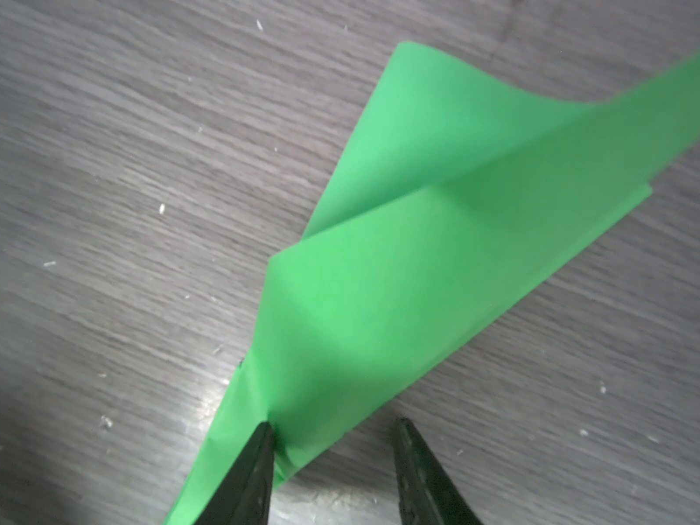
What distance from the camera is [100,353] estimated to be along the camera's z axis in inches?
3.79

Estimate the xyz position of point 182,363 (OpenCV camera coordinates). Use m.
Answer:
(-0.056, 0.032, 0.096)

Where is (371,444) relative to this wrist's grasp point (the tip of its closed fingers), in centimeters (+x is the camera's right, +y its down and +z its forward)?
(1.1, 0.5, 0.3)

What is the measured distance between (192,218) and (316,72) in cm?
5.9

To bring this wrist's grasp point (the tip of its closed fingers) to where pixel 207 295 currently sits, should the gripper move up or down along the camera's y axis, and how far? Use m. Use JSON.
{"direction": "up", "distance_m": 0.041}

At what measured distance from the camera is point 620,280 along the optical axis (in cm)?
9.5

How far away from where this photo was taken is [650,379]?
9.6cm

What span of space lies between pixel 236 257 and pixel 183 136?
0.040 metres

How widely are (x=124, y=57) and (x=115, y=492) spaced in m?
0.137

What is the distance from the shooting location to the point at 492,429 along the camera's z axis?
0.096m

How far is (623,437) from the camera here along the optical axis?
0.316 feet

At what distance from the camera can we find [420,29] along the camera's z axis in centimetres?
9.2

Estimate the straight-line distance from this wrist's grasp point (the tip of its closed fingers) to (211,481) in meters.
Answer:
0.044

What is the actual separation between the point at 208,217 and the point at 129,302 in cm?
3.8

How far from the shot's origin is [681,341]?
0.313 feet

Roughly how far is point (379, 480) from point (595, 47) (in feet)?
0.475

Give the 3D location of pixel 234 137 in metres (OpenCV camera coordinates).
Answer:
(-0.037, -0.038, 0.094)

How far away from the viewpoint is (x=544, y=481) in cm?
9.7

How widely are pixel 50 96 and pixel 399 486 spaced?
0.161m

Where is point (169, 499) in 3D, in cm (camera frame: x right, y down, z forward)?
(-6.2, 7.6, 9.8)

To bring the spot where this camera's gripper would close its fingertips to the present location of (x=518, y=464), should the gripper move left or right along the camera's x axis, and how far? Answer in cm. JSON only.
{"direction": "right", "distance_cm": 5.9}

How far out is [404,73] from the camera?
0.093 meters
